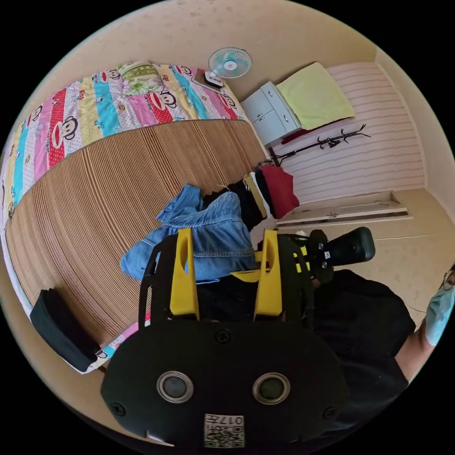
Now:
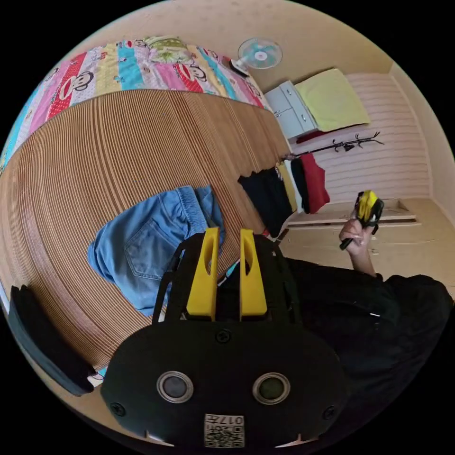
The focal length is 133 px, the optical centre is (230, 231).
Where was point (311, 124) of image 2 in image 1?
[293, 124]
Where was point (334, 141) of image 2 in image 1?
[319, 139]
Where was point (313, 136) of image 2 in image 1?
[298, 135]
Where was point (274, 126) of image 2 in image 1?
[247, 134]
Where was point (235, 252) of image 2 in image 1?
hidden
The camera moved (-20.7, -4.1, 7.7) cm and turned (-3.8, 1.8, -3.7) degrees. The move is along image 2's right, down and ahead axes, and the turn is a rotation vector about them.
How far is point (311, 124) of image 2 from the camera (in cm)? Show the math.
Same point in image 1: (293, 124)
Lens distortion: too large to triangulate
Depth by eye: about 143.5 cm
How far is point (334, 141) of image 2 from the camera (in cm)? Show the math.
Same point in image 1: (319, 139)
Lens distortion: too large to triangulate
Depth by eye: about 158.2 cm
